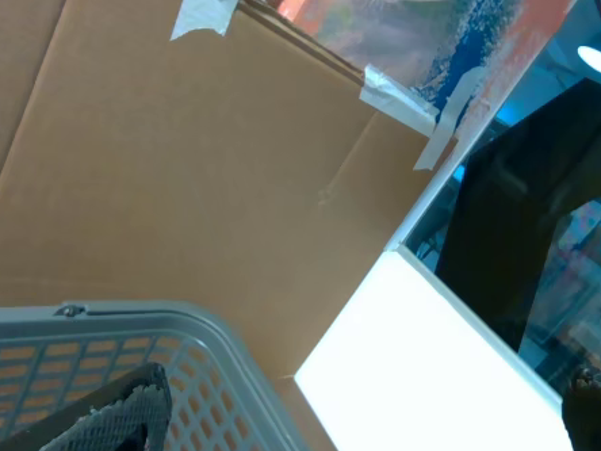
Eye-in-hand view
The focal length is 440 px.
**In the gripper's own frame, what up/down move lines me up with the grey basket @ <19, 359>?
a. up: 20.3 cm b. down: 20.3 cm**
b

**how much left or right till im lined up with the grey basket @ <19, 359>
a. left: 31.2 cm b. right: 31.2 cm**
a

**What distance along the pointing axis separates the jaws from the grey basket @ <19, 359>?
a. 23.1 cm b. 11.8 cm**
a

